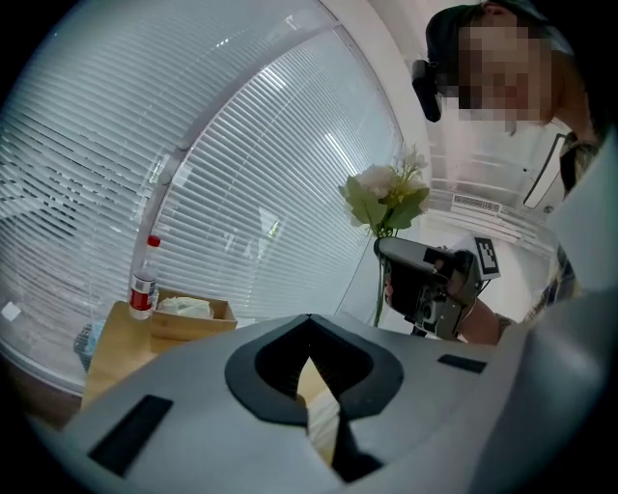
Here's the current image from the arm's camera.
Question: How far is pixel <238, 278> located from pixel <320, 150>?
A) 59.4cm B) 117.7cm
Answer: A

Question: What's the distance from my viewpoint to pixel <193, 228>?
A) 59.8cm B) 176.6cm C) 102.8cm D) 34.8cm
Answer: D

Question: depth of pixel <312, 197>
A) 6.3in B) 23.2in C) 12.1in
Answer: B

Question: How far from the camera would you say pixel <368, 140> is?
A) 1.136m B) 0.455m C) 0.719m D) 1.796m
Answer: C

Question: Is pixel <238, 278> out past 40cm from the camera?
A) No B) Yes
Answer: B

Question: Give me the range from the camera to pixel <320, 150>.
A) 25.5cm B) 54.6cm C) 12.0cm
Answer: B

